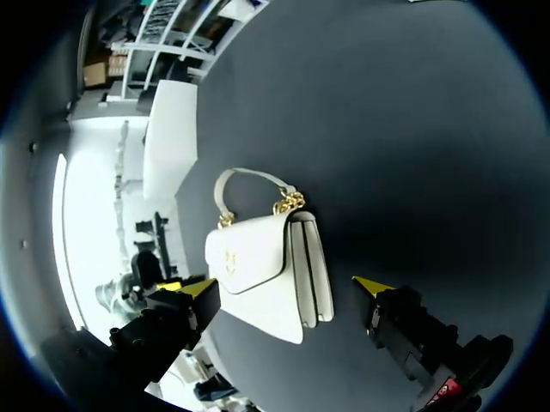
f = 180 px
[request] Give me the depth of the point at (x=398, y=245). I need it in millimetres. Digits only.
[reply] 134
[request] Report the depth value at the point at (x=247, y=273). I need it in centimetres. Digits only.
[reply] 19.2
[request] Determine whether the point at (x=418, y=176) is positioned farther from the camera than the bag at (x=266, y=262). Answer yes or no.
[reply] No
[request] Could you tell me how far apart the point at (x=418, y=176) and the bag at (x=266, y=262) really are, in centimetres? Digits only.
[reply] 15.8
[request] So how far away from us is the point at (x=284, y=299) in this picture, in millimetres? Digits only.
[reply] 160
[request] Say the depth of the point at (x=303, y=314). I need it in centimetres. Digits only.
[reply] 16.6
